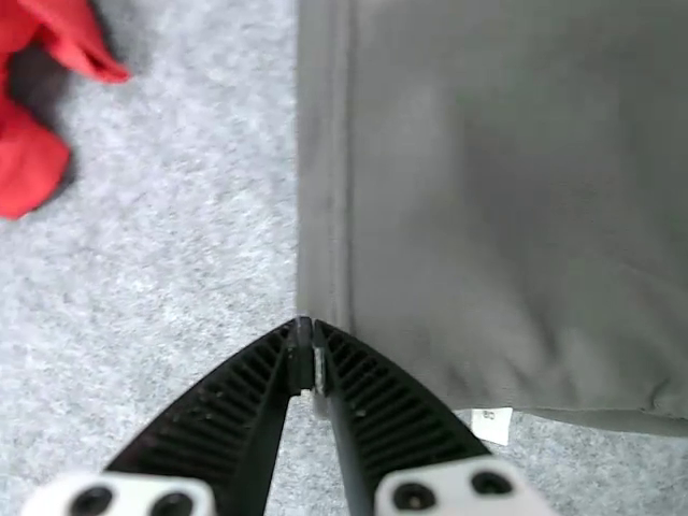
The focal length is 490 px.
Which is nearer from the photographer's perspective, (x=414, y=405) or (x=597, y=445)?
(x=414, y=405)

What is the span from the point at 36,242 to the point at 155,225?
0.046m

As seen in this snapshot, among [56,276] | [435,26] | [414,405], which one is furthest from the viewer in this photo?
[56,276]

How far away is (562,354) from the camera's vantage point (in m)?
0.194

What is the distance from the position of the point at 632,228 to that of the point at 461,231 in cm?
6.1

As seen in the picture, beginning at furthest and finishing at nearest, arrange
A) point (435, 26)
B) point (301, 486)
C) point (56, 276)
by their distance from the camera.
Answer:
point (301, 486) > point (56, 276) > point (435, 26)

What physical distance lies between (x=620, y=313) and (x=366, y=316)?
98mm

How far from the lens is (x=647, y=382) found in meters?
0.194

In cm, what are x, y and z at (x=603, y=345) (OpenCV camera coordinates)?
(10.6, 3.6, 19.2)

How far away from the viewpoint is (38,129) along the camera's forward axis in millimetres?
159

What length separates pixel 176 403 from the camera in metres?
0.095

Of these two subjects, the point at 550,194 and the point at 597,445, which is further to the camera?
the point at 597,445

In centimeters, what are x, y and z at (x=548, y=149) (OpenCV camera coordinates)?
(7.4, -3.5, 16.7)

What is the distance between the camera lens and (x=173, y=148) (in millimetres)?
170

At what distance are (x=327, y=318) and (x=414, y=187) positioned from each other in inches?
2.28

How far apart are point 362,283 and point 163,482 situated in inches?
4.54

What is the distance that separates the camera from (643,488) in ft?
0.721

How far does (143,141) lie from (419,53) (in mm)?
97

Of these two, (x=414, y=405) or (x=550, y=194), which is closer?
(x=414, y=405)

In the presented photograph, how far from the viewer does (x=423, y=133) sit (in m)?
0.165

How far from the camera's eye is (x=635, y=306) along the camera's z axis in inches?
7.36

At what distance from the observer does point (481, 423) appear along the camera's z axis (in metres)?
0.206

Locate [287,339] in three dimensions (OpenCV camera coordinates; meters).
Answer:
(-0.011, 0.022, 0.122)
